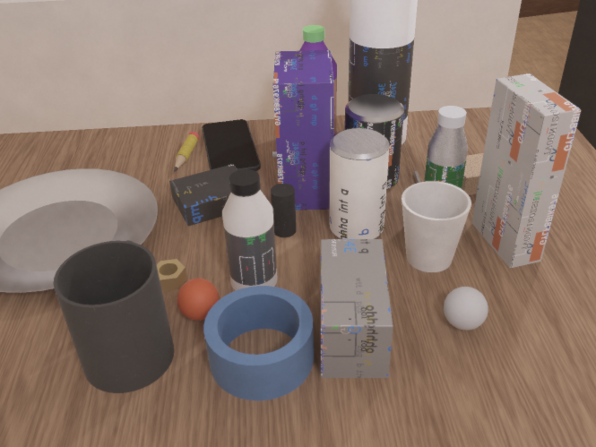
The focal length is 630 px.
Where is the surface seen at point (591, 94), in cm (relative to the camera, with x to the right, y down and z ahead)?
(101.5, -44.7, 217.8)

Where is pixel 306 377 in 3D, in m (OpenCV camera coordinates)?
(0.008, 0.144, 0.589)

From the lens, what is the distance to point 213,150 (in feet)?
2.99

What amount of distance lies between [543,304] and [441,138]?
20.9 centimetres

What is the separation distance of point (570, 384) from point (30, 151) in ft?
2.58

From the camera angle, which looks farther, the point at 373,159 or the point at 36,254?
the point at 36,254

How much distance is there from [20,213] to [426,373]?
1.783 ft

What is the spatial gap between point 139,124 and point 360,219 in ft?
2.27

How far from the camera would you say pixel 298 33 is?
1.17m

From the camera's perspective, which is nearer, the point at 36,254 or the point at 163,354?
the point at 163,354

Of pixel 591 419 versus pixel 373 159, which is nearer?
pixel 591 419

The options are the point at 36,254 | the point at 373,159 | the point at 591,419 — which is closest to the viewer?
the point at 591,419

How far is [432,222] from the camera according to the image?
64.8 centimetres

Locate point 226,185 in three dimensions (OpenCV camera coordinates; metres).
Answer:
(-0.091, -0.048, 0.801)

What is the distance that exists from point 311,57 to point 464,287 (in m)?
0.33

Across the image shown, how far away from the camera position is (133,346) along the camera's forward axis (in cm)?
55.3

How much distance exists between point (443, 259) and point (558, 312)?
12.8 centimetres

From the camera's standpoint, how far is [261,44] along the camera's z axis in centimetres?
117.6

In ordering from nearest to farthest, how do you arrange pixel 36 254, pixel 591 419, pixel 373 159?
pixel 591 419, pixel 373 159, pixel 36 254

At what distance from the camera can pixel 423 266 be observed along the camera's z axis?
69.8 cm

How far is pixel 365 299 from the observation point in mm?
571

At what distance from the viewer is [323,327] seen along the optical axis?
0.55 metres

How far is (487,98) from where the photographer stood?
127.2 cm
